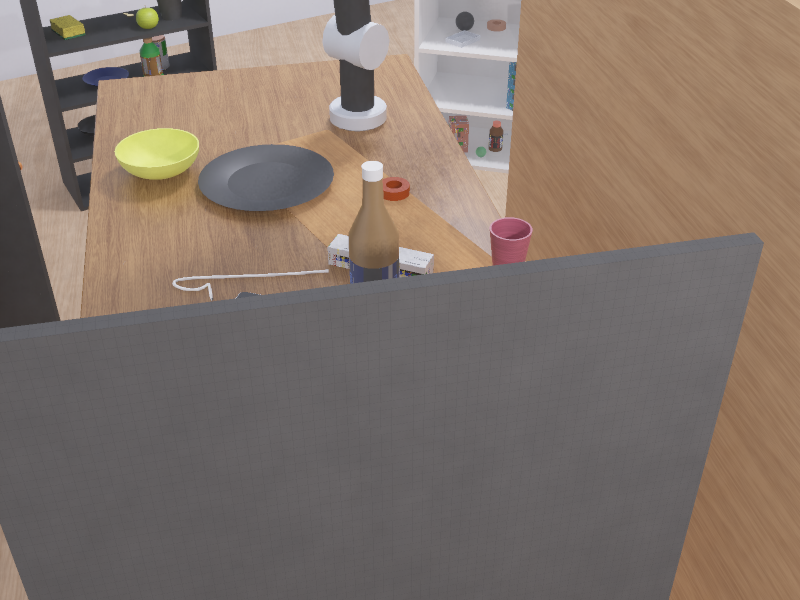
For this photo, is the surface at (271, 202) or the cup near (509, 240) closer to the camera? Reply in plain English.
The nearer one is the cup near (509, 240).

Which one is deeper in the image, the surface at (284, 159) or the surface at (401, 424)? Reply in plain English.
The surface at (284, 159) is further away.

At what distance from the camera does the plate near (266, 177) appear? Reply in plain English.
It's roughly 194 cm from the lens.

